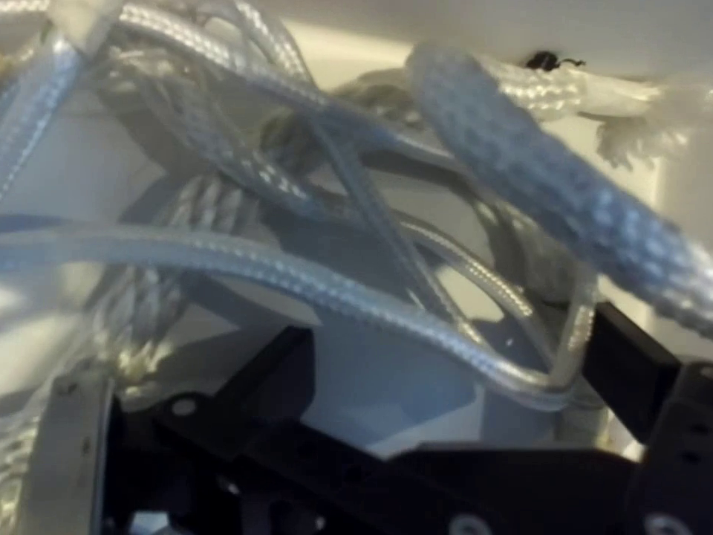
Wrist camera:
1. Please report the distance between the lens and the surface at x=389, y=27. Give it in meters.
Approx. 0.161 m
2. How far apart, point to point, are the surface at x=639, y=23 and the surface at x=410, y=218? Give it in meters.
Approx. 0.088 m
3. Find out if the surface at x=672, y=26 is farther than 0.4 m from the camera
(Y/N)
N
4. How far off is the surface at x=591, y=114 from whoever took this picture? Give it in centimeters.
Approx. 19.5 cm
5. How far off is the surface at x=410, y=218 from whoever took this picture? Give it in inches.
Approx. 6.8 in
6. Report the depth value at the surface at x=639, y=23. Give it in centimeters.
Approx. 16.3 cm
